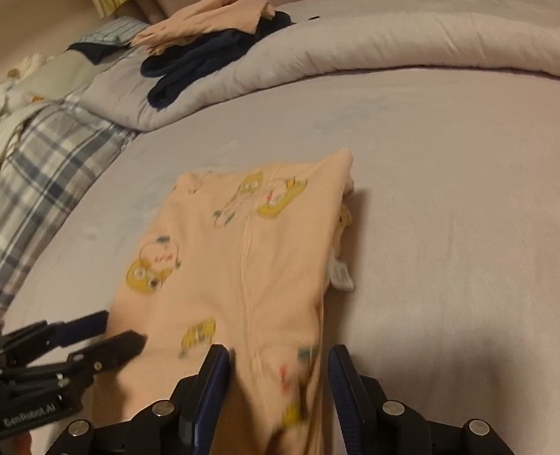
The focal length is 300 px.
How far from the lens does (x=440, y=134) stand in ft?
0.708

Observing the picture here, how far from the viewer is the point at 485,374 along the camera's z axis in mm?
91

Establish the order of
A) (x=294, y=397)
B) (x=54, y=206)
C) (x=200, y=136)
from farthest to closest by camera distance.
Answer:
(x=54, y=206)
(x=200, y=136)
(x=294, y=397)

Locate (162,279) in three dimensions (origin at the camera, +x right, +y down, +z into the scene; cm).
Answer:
(-8.3, 3.4, 19.1)

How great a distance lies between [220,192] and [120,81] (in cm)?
69.4

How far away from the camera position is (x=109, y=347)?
0.146 metres

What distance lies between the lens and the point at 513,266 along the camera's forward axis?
11.7cm

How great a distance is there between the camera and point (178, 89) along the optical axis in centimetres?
55.5

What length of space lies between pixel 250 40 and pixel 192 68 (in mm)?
127

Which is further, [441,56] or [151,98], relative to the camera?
[151,98]

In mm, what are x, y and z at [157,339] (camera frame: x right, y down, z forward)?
(-74, 65, 156)

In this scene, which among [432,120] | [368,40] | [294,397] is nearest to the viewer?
[294,397]

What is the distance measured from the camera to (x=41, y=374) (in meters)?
0.107

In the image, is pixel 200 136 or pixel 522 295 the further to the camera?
pixel 200 136

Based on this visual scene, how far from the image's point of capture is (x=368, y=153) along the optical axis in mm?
234

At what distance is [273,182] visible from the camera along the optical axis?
17.7cm

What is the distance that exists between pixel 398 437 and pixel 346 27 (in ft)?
1.507

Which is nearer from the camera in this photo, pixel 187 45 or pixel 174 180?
pixel 174 180

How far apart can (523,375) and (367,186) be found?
15.9 centimetres

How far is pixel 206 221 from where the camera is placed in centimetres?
20.5

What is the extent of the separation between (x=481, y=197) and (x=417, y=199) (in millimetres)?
45

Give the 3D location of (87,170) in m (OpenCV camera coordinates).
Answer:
(-0.472, -0.161, 0.608)

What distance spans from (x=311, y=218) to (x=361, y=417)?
88mm
